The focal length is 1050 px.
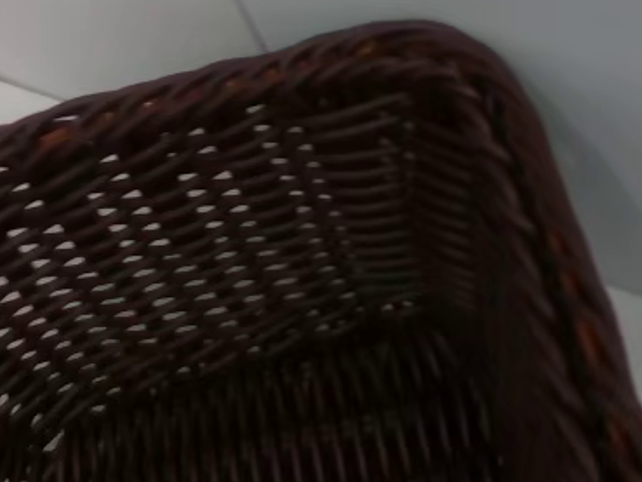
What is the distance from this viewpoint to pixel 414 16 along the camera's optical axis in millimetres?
235

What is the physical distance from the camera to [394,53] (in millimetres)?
238

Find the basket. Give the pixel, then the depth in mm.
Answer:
[267,354], 328 mm

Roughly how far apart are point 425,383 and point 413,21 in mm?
115

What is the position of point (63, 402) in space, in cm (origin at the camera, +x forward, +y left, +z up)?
(33.5, 7.9, -5.0)

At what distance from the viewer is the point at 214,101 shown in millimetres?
253

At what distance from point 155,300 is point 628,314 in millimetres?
138

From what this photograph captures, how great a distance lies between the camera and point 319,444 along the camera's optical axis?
0.306m

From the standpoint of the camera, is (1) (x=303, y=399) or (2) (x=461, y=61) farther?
(1) (x=303, y=399)

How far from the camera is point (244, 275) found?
1.009 ft

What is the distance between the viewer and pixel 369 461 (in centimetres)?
29.9

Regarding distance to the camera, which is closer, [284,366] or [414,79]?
[414,79]

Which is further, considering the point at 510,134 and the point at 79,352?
the point at 79,352

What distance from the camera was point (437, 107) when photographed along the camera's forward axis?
23.6cm

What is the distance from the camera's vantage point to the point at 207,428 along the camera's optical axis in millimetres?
322

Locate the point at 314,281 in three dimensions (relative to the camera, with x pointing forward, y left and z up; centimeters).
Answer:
(30.9, 0.2, -1.2)

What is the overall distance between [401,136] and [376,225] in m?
0.040

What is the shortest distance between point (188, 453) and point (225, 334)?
36 millimetres
